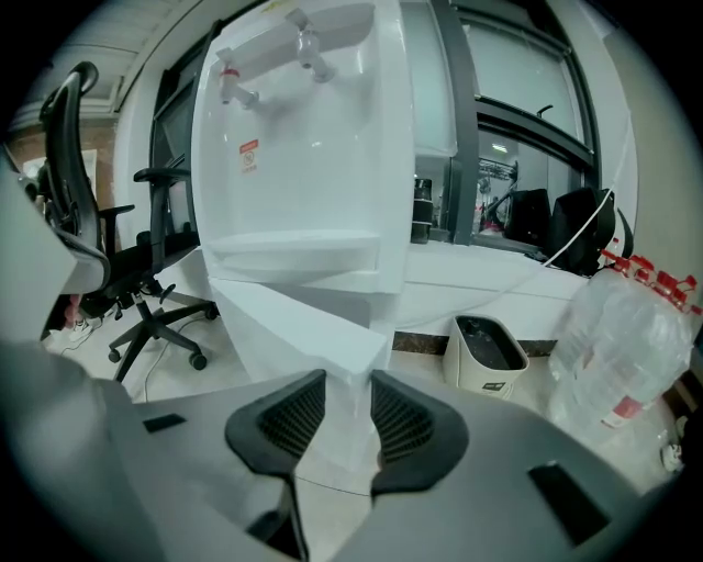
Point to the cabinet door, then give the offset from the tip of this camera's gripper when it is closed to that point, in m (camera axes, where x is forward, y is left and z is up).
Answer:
(289, 312), offset (0.031, 0.046, 0.030)

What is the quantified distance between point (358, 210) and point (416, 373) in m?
0.541

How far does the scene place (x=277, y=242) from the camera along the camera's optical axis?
0.139 m

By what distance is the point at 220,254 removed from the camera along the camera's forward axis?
0.160 m

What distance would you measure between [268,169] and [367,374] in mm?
232

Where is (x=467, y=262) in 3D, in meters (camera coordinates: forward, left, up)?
(0.432, -0.345, 0.068)

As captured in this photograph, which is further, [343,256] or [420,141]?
[420,141]

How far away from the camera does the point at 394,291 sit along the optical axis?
15.8 cm

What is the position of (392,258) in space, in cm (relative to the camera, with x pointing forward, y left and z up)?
(14.6, -3.7, 2.5)

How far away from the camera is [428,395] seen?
0.063 m

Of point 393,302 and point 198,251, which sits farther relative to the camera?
point 198,251

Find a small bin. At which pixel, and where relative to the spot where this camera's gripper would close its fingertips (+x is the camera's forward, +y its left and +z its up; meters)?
(488, 352), offset (0.278, -0.408, -0.144)

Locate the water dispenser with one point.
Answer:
(303, 165)

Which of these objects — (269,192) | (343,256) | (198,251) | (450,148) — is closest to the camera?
(343,256)

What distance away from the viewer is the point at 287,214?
179 mm

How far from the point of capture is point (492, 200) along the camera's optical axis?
861 millimetres

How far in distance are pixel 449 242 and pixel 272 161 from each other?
726mm

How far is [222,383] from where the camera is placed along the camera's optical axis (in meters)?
0.421

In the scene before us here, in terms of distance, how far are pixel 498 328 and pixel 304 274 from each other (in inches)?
22.91

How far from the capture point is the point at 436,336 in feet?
1.750
